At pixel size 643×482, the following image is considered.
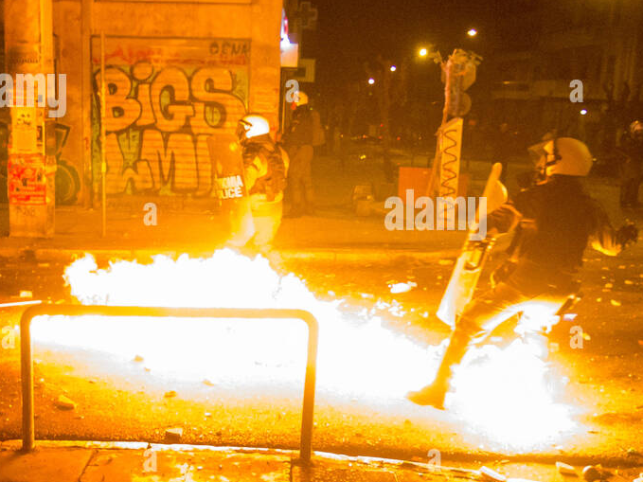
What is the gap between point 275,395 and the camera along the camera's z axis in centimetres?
606

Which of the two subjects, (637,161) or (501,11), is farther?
(501,11)

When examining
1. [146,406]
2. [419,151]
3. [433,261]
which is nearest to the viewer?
[146,406]

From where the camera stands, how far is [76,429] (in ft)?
17.8

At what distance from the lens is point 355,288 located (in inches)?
380

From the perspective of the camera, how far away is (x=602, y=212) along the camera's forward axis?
5639 mm

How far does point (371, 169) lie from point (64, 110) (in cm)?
1279

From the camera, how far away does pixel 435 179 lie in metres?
13.9

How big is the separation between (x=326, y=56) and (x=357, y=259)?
6498cm

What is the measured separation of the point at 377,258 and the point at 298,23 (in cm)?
1668

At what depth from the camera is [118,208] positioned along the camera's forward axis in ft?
49.8

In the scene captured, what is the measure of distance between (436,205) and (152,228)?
4.64 meters

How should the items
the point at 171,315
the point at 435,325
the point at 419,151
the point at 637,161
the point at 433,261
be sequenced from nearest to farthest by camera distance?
the point at 171,315
the point at 435,325
the point at 433,261
the point at 637,161
the point at 419,151

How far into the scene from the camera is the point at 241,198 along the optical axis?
26.8 feet

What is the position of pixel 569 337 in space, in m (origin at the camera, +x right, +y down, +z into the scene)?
(2.38, 0.93, 7.60)

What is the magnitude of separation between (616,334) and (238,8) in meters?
9.97

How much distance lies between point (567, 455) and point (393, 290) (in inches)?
183

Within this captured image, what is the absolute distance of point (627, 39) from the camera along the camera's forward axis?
4132cm

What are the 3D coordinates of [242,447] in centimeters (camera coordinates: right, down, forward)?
(-47, 127, 509)

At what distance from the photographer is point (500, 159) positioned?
2794cm

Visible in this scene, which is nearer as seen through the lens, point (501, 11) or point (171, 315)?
point (171, 315)

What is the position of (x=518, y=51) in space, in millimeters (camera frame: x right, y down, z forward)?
(14803, -14255, 60264)
